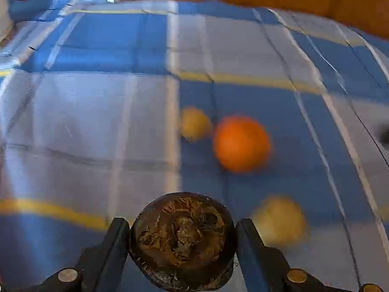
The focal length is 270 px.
Check whether the width of the small yellow fruit at (195, 123) is under 1.3 cm. Answer yes or no. -> No
What is the true 3D distance from the small yellow fruit at (195, 123) to the dark brown round fruit at (182, 249) (cm)? Answer in a sentence. -> The estimated distance from the dark brown round fruit at (182, 249) to the small yellow fruit at (195, 123) is 11.6 cm.
Depth reading at the dark brown round fruit at (182, 249) (cm)? Answer in a sentence. -> Relative to the camera, the dark brown round fruit at (182, 249) sits at a depth of 10.1 cm.
